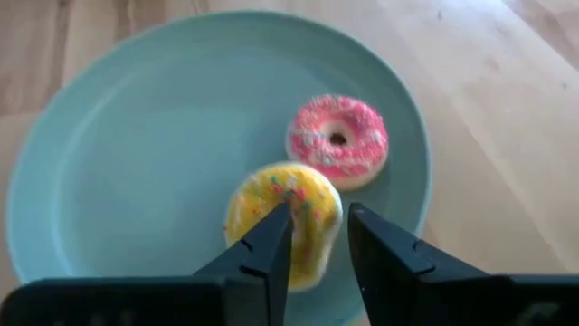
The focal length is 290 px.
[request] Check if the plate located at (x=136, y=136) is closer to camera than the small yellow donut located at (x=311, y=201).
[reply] no
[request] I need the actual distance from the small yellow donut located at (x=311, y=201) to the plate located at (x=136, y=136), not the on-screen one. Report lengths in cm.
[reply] 11
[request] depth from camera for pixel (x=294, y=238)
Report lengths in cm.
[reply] 11
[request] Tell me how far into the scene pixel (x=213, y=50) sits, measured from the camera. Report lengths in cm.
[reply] 18
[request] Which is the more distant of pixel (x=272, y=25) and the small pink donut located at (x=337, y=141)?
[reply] pixel (x=272, y=25)
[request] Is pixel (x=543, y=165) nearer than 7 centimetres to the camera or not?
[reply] no
